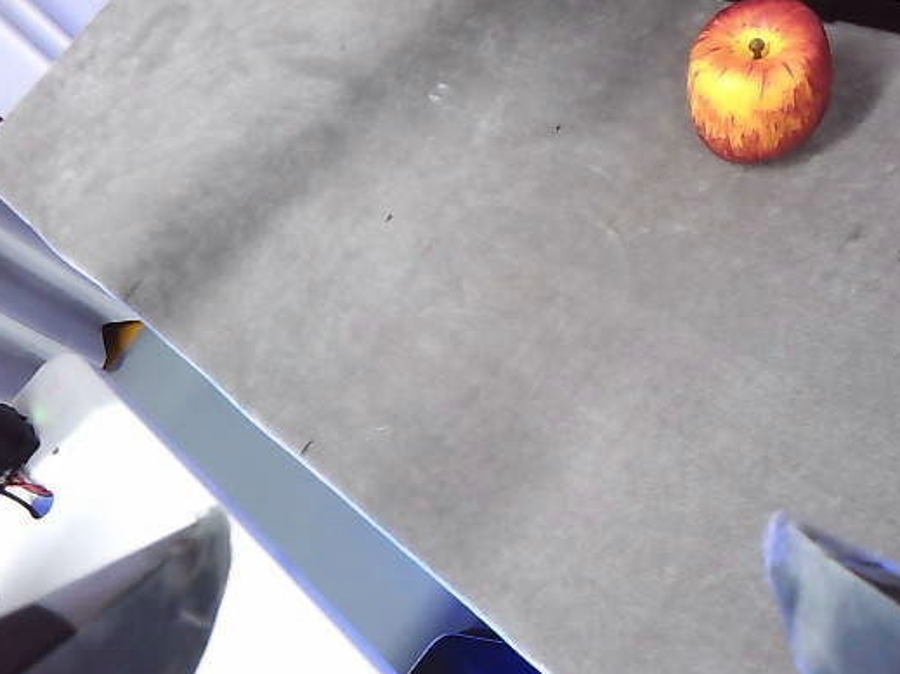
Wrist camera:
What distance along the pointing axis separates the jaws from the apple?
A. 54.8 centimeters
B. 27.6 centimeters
B. 27.6 centimeters
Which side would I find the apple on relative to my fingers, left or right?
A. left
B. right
B. right
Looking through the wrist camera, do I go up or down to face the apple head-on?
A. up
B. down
A. up
